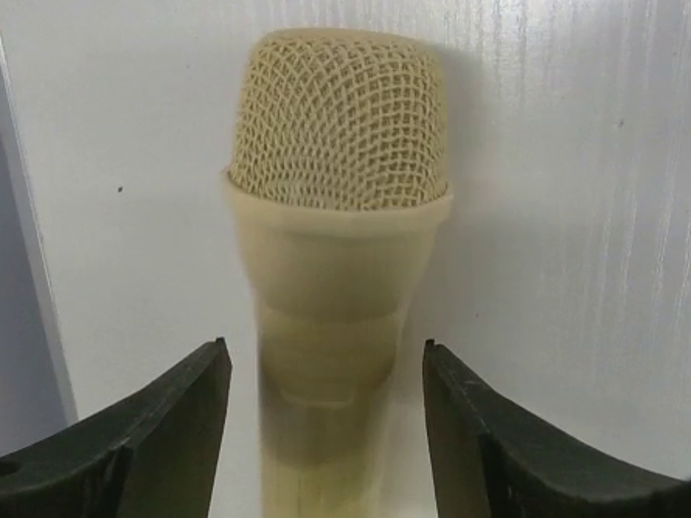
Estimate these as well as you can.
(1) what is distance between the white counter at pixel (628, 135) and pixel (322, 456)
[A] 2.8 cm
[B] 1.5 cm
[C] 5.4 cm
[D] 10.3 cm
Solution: [D] 10.3 cm
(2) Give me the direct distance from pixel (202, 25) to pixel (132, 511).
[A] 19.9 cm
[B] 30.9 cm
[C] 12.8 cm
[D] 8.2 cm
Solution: [C] 12.8 cm
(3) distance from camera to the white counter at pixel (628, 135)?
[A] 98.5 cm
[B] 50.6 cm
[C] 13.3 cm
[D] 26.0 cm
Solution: [C] 13.3 cm
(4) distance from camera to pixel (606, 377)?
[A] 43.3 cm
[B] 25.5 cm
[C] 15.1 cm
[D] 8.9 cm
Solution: [C] 15.1 cm
